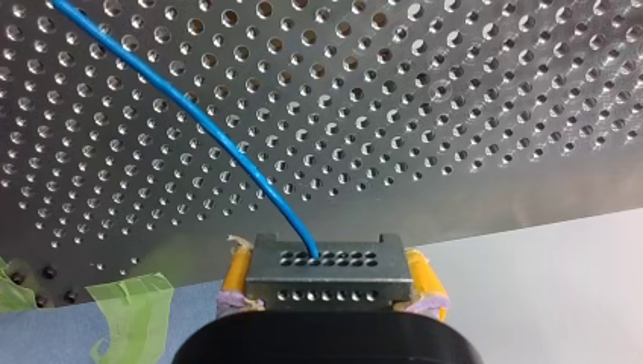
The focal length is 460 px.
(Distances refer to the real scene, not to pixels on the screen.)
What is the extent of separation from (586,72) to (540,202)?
99 mm

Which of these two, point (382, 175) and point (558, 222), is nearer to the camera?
point (382, 175)

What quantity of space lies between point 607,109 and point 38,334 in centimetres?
58.8

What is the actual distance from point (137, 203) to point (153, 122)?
7.0cm

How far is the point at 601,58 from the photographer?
0.878 ft

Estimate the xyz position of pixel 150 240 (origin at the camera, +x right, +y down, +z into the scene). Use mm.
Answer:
(-133, 35, 352)

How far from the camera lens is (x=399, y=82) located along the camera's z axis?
0.28m

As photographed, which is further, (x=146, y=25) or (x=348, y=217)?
(x=348, y=217)

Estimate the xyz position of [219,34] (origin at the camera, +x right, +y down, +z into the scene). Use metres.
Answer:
(-0.059, -0.090, 0.258)

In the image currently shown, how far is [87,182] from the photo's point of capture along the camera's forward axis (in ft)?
1.05

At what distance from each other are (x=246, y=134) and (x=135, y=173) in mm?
85

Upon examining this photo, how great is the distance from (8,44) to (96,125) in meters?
0.06

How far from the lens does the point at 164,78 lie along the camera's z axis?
10.76 inches

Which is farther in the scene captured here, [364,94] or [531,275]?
[531,275]

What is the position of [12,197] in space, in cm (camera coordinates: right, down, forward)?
(-22.1, 0.2, 32.7)

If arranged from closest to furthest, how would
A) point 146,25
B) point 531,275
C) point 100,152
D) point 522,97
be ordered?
point 146,25, point 522,97, point 100,152, point 531,275

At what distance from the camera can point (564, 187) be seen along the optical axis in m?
0.32

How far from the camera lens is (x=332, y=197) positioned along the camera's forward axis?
12.93 inches

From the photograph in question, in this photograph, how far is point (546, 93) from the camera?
11.06 inches

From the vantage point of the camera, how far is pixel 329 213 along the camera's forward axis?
337 millimetres

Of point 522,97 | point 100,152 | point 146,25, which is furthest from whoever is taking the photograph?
point 100,152

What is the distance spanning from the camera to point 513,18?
0.833 ft
